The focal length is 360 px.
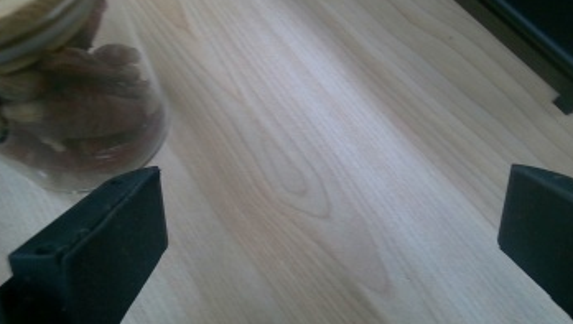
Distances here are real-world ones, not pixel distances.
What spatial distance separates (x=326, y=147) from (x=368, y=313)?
7.0 cm

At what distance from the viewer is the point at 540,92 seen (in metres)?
0.18

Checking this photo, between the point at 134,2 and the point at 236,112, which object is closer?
the point at 236,112

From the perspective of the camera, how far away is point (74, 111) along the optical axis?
0.11 m

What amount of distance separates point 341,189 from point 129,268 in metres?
0.10

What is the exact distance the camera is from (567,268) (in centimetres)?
6.9

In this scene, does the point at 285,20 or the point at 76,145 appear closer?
the point at 76,145

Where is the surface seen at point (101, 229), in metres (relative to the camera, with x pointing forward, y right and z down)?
(0.064, -0.033, 0.012)

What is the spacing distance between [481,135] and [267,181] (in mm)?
105

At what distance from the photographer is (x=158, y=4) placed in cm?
18.9

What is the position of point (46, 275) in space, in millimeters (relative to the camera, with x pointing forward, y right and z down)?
(56, -36, 17)

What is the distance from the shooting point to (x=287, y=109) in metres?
0.17

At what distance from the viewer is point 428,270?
0.464 ft

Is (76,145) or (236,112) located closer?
(76,145)

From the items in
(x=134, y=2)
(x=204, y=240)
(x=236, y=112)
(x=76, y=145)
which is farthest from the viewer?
(x=134, y=2)

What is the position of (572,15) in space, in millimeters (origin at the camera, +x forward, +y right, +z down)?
(187, 156, -80)

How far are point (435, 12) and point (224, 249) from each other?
17.3cm

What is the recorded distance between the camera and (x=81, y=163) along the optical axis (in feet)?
0.42

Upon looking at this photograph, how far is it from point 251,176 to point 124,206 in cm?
8.3

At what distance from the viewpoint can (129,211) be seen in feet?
0.24

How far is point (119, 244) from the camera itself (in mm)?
70

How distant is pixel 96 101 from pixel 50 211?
0.06m

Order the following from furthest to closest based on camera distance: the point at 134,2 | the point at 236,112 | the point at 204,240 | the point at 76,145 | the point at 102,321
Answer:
the point at 134,2 > the point at 236,112 > the point at 204,240 > the point at 76,145 > the point at 102,321
